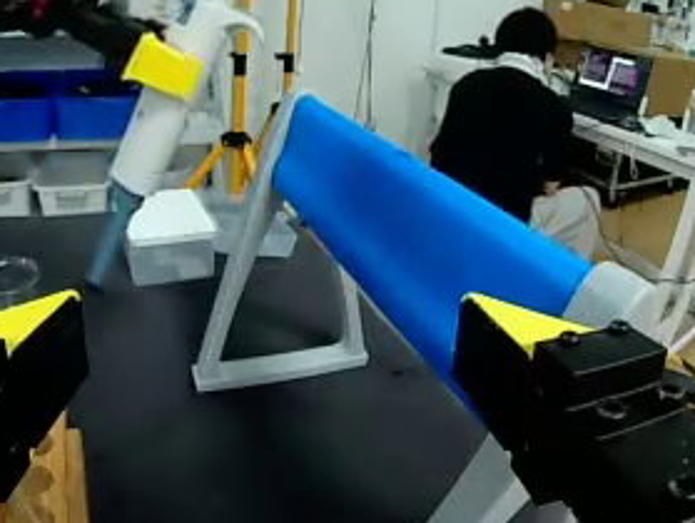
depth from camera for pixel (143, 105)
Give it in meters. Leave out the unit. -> 0.27
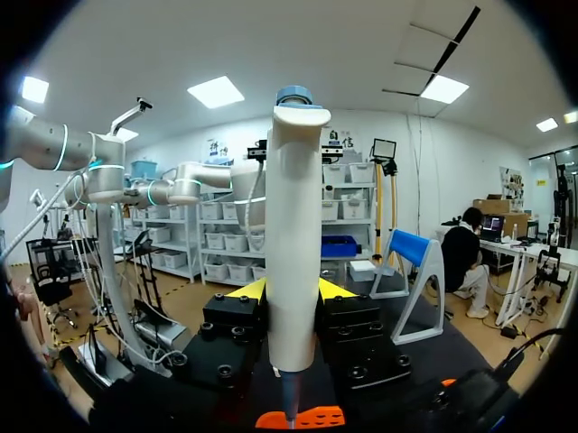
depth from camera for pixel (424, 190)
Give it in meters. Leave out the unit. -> 2.42
